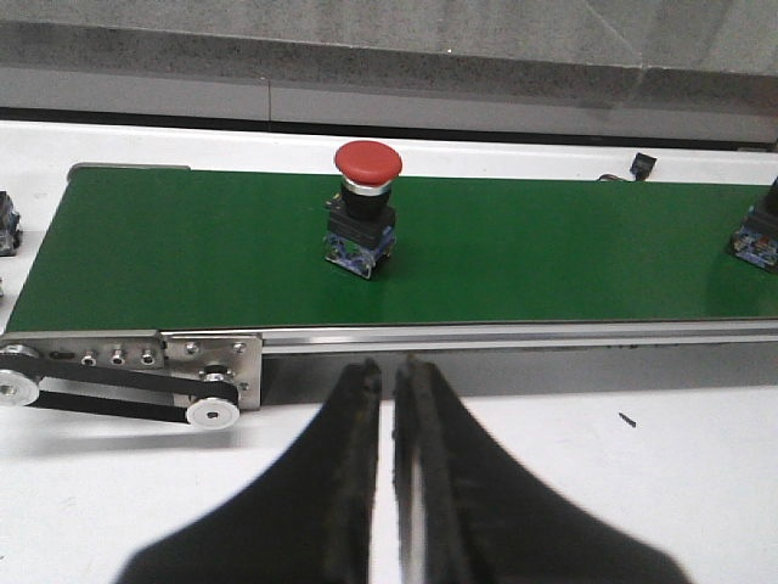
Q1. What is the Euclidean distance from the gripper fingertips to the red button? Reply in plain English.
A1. The red button is 22.8 cm away.

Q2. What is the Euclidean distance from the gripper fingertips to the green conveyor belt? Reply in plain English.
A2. The green conveyor belt is 29.0 cm away.

